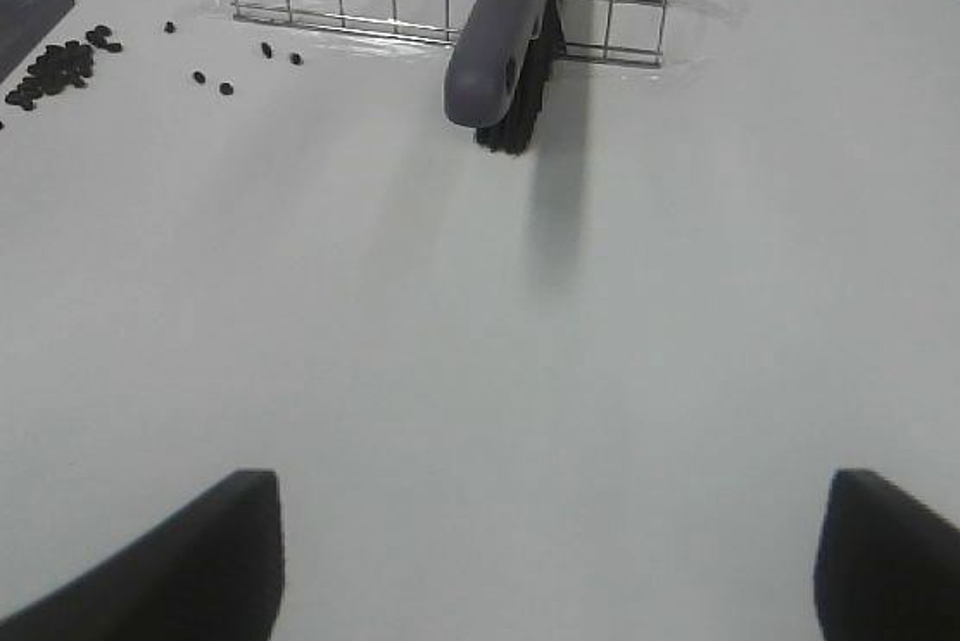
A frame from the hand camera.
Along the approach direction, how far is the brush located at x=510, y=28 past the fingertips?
29.4 cm

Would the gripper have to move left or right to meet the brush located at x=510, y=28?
left

